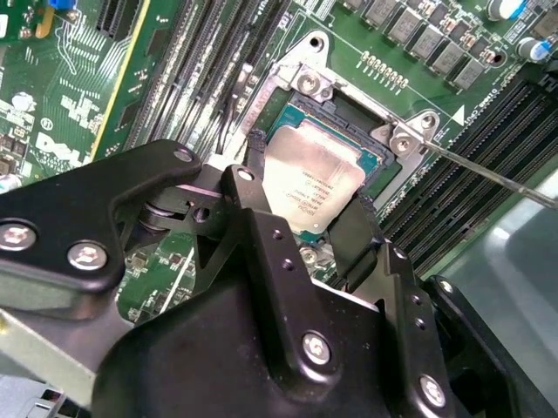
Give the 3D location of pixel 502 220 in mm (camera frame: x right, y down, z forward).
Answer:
(108, 6, 164)

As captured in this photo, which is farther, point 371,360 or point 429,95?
point 429,95

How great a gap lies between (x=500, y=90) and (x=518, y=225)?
6.3 cm

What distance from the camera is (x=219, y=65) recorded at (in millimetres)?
133

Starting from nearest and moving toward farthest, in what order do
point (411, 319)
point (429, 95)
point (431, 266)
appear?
point (411, 319), point (429, 95), point (431, 266)

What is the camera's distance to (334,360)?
0.204 feet

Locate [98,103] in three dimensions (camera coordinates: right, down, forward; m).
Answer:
(-0.075, -0.044, 0.144)

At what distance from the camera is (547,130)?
14.0 centimetres

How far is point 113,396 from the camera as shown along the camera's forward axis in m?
0.05

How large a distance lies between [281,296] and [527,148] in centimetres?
13.6

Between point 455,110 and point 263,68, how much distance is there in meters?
0.08

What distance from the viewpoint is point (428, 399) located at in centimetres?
6.5

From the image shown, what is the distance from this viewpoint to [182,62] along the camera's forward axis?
5.21 inches

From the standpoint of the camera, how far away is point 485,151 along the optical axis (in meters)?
0.15

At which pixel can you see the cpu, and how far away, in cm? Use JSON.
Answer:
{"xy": [314, 178], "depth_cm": 14.5}

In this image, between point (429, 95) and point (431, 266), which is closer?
point (429, 95)

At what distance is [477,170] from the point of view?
11.4cm

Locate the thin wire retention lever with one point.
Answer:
(487,172)

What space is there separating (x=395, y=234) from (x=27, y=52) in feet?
0.58
